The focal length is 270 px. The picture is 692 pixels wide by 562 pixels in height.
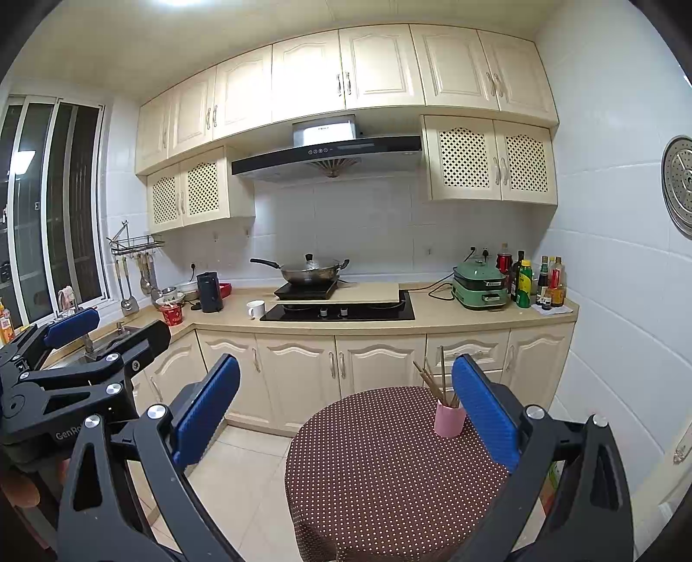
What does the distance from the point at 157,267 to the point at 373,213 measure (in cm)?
156.5

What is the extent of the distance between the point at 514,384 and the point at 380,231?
3.819 ft

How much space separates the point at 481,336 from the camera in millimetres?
1051

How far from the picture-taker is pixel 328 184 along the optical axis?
1.566 m

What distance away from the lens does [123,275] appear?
1.260 metres

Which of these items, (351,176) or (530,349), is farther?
(351,176)

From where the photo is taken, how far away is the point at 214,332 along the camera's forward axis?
1.277 m

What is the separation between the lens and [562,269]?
3.414 ft

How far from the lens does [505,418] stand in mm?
72

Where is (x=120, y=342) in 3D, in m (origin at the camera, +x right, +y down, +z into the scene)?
(-0.111, 0.030, 0.094)

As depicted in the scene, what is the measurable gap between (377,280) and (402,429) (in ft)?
3.632

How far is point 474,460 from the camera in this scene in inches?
18.54

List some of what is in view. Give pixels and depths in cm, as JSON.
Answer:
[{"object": "round table", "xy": [389, 475], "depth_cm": 47.9}, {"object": "pink cup", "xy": [450, 418], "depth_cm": 55.0}]

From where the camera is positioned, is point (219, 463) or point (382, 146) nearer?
point (382, 146)

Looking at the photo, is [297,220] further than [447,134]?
Yes

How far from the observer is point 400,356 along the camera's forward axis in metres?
1.133

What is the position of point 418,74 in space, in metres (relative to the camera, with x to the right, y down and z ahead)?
(0.345, -0.965, 0.929)

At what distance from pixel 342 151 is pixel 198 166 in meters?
0.950
